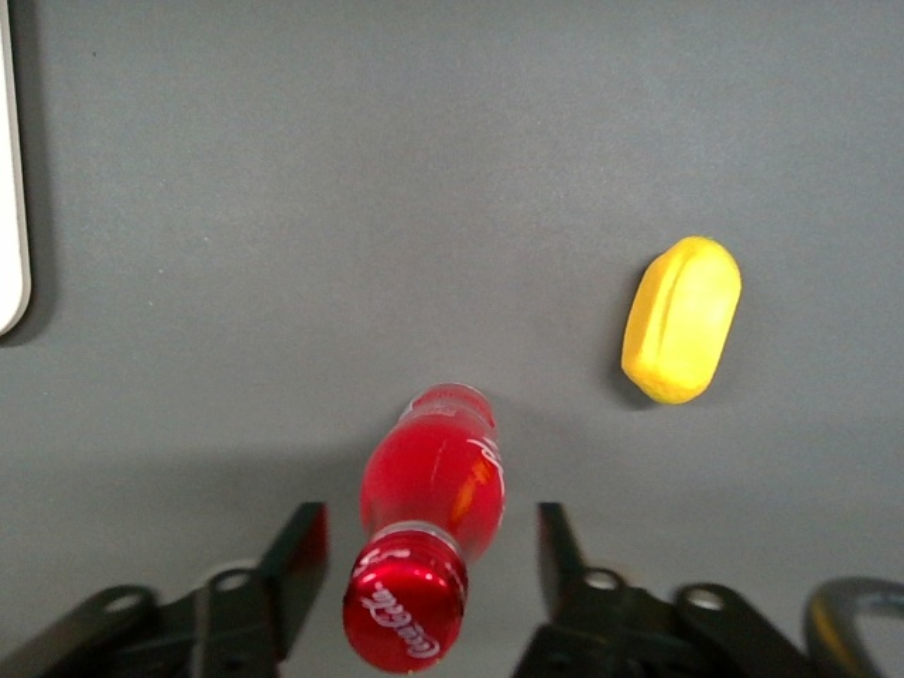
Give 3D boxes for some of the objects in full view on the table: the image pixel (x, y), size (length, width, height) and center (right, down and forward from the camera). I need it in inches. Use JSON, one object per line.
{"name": "red coca-cola bottle", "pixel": [432, 495], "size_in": [1.6, 1.5, 8.0], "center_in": [-0.2, 1.7, 8.4]}
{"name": "yellow foam block", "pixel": [680, 319], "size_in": [3.3, 1.7, 1.6], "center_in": [4.6, -0.4, 11.4]}

